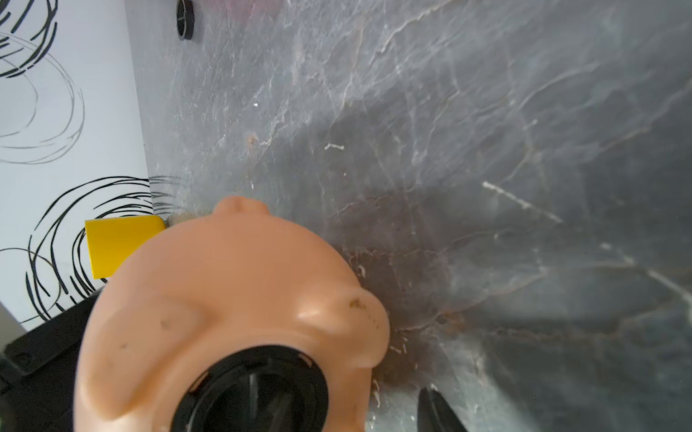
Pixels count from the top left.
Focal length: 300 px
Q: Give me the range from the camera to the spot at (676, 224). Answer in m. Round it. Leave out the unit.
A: 0.06
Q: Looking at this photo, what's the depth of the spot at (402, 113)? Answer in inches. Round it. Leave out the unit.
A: 5
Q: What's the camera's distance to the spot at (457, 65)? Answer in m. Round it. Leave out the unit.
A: 0.10
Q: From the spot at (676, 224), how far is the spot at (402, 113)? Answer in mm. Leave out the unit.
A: 82
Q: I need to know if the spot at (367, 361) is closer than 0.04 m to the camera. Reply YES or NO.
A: NO
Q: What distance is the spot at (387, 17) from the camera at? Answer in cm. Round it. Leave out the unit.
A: 12
